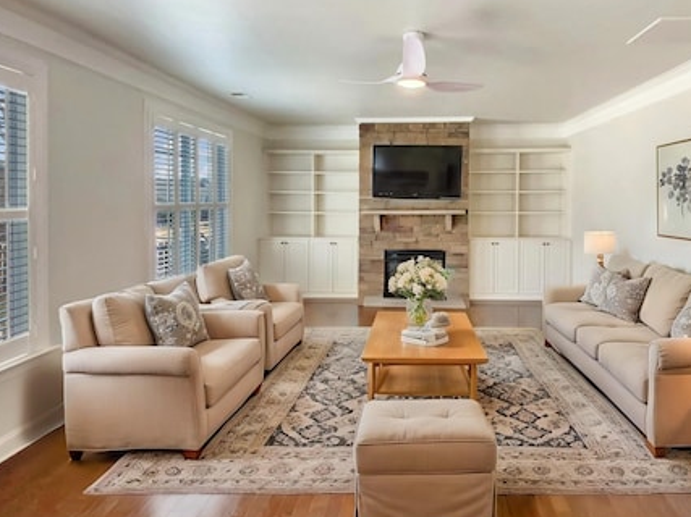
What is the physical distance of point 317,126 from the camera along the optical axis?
29.6ft

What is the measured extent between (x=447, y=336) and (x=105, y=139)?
303 cm

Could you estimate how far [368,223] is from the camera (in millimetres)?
8556

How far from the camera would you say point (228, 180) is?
7.54 metres

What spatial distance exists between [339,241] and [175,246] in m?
3.33

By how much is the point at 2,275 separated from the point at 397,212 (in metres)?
5.60

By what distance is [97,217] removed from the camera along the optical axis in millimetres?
4564

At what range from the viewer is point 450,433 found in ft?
8.27

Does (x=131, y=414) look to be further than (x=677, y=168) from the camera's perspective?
No

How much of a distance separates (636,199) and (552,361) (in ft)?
7.01

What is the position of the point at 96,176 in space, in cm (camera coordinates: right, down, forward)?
(-183, -60, 454)

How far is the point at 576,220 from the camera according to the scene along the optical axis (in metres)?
8.16

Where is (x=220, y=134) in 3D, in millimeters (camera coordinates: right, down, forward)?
(-1474, -1485, 7219)

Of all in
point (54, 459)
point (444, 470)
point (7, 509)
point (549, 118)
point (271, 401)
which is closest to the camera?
point (444, 470)

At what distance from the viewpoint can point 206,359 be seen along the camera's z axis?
3.86m

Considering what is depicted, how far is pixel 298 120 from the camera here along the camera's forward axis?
847cm

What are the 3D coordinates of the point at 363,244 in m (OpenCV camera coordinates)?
(0.28, -0.20, 8.55)

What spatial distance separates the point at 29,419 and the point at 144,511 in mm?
1408

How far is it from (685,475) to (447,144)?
5947 millimetres

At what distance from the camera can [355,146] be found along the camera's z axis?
8894 mm

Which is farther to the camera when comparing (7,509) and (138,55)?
(138,55)

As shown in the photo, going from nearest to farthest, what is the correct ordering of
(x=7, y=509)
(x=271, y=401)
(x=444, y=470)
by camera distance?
(x=444, y=470) → (x=7, y=509) → (x=271, y=401)

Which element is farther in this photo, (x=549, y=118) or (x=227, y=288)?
(x=549, y=118)
